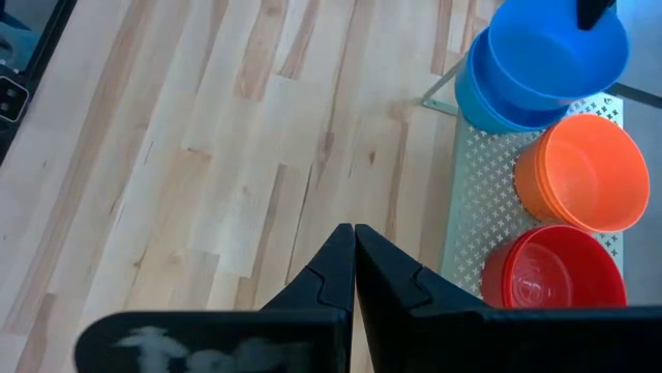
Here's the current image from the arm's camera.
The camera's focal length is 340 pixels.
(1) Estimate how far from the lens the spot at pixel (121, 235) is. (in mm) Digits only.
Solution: 410
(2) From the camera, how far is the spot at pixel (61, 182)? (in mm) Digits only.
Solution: 409
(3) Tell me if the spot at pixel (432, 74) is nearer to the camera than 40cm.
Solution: no
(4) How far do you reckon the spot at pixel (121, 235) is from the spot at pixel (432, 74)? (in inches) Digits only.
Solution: 20
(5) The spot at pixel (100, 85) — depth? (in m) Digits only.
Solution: 0.44
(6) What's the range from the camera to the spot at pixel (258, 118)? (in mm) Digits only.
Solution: 475
